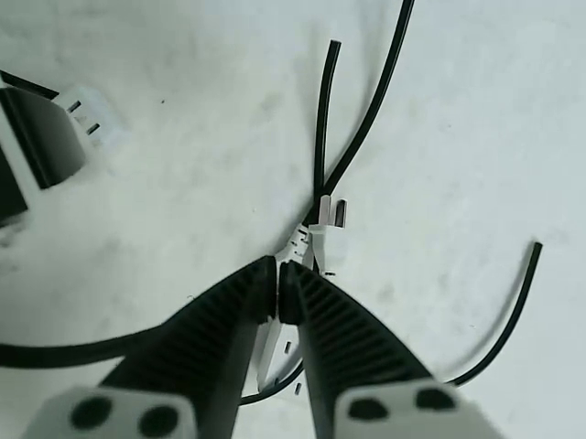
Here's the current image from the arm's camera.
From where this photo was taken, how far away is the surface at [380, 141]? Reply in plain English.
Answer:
From the viewpoint of this photo, the surface at [380, 141] is 0.227 m away.
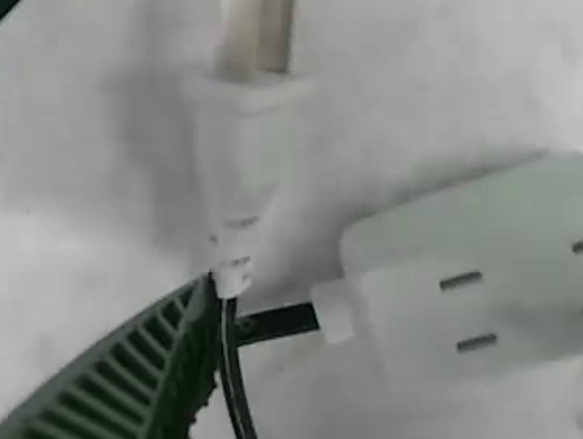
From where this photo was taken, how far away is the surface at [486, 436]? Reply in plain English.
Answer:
From the viewpoint of this photo, the surface at [486, 436] is 0.157 m away.
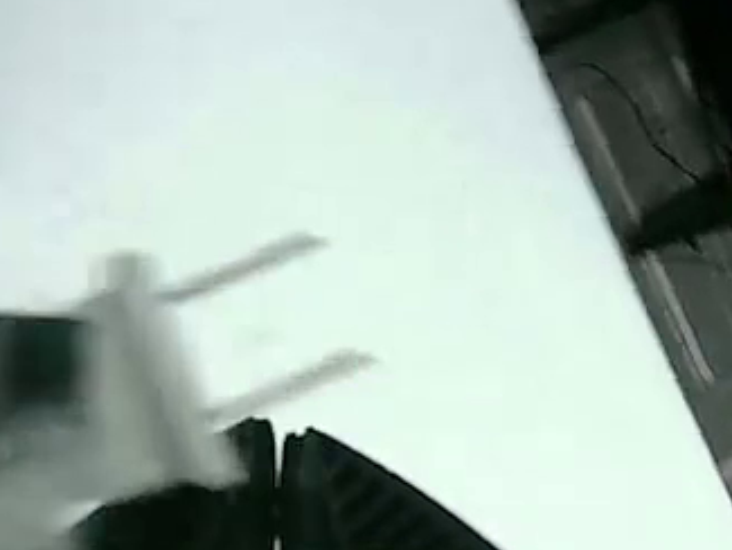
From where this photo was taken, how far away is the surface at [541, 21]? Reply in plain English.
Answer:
From the viewpoint of this photo, the surface at [541, 21] is 1.636 m away.
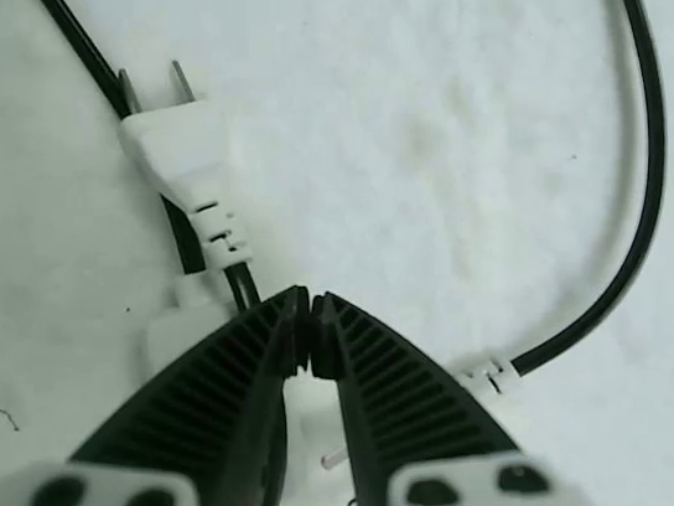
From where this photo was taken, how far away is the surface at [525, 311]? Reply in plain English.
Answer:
From the viewpoint of this photo, the surface at [525, 311] is 0.157 m away.
